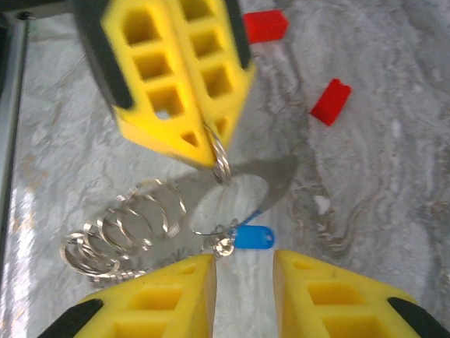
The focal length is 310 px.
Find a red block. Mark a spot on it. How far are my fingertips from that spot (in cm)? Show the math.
Where the fingertips would meet: pixel (245, 266), depth ≈ 9.3 cm
Red block: pixel (265, 26), depth ≈ 41.0 cm
Forward = object depth - fingertip depth = 41.0 - 9.3 = 31.7 cm
Right of the fingertips ≈ 3.0 cm
Down from the fingertips ≈ -20.5 cm
Straight-line distance = sqrt(forward^2 + right^2 + down^2) = sqrt(31.7^2 + 3.0^2 + (-20.5)^2) = 37.9 cm
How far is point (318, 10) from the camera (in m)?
0.515
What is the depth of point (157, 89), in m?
0.096
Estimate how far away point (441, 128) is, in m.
0.449
